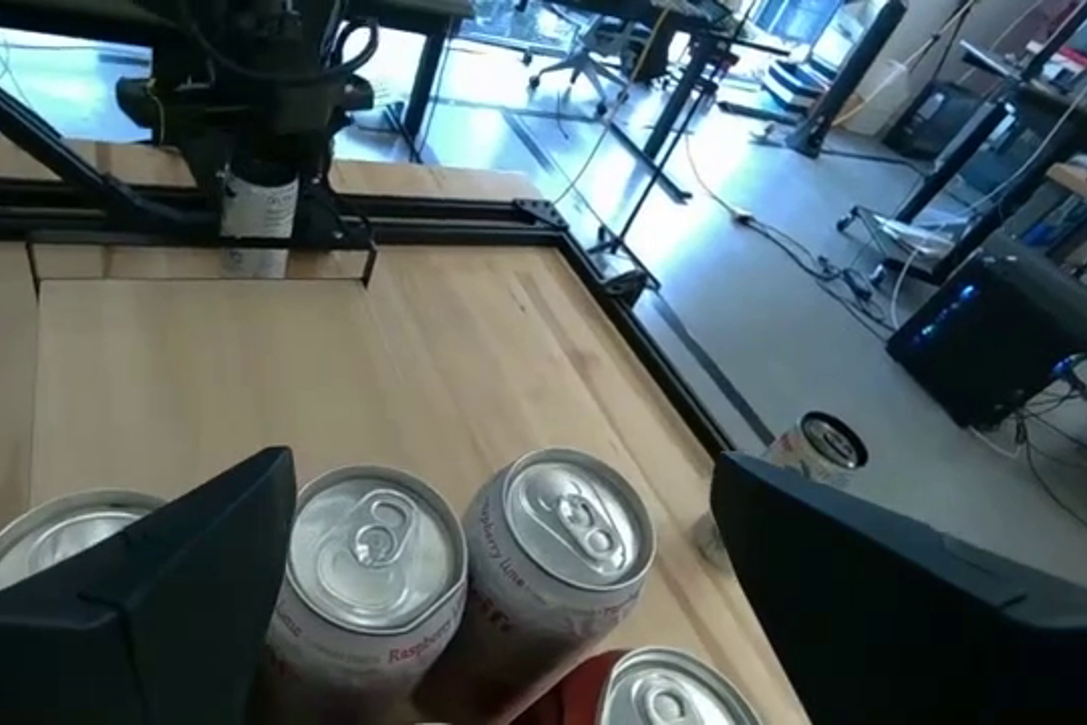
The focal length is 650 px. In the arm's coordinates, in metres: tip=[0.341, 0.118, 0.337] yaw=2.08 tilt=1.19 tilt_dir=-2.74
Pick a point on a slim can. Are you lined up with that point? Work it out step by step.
Slim can: at (373, 591)
Spot straight below the gripper: (401, 699)
Offset right in the image ≈ -0.014 m
Offset up in the image ≈ 0.020 m
Image right, in the arm's axes = (cos(yaw), sin(yaw)) = (cos(2.08), sin(2.08)) = (-0.487, 0.873)
Image up, in the arm's axes = (-sin(yaw), cos(yaw)) = (-0.873, -0.487)
Move = offset right · image right + offset up · image up = -0.014 · (-0.487, 0.873) + 0.020 · (-0.873, -0.487) = (-0.011, -0.022) m
Target = tip + move = (0.341, 0.118) + (-0.011, -0.022) = (0.330, 0.096) m
Distance to move = √((-0.011)² + (-0.022)²) = 0.025 m
Lined up (within 0.02 m)? 0.025 ≥ 0.02, so no
